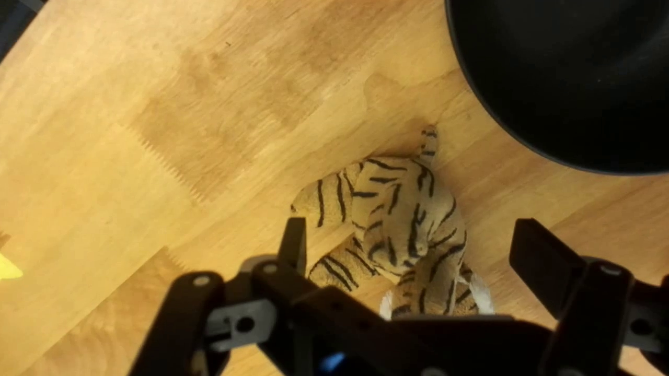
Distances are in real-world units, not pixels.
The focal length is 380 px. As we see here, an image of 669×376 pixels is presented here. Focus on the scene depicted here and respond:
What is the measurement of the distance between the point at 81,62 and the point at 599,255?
1.149ft

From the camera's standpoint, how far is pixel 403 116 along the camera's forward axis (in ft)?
0.756

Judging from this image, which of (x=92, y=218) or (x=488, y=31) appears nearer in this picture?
(x=488, y=31)

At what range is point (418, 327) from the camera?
0.092 m

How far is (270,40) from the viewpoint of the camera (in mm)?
221

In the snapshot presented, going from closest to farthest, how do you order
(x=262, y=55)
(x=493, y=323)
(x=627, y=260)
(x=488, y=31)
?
(x=493, y=323), (x=488, y=31), (x=262, y=55), (x=627, y=260)

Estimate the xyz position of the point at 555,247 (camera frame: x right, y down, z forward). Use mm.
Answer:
(75, 20, 131)

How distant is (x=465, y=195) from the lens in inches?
9.64

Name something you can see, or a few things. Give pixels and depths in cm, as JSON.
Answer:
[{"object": "tiger", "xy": [402, 209], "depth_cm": 16.7}, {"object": "bowl", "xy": [554, 114], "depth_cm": 20.3}]

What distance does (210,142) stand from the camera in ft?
0.804

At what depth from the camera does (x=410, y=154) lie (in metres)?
0.238

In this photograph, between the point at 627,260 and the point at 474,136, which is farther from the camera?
the point at 627,260

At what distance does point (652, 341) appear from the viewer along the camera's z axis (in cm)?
11.3

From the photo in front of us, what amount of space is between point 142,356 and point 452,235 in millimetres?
150

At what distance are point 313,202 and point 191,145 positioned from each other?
0.088 m

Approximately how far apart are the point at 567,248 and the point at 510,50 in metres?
0.126

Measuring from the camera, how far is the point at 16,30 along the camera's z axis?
0.755 feet

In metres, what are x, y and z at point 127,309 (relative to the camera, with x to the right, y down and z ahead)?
(-0.161, 0.093, 0.296)
